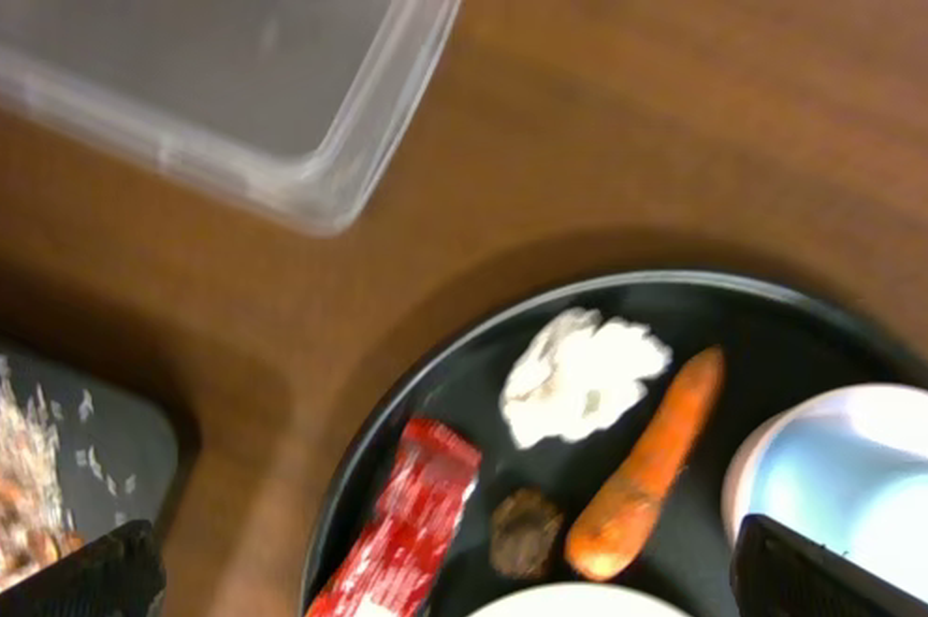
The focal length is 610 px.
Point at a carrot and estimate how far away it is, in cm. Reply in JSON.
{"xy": [614, 524], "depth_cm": 28.8}
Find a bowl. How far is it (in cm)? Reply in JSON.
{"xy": [876, 468], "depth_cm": 24.7}
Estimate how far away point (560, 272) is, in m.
0.329
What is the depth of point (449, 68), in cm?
34.2
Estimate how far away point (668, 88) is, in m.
0.335
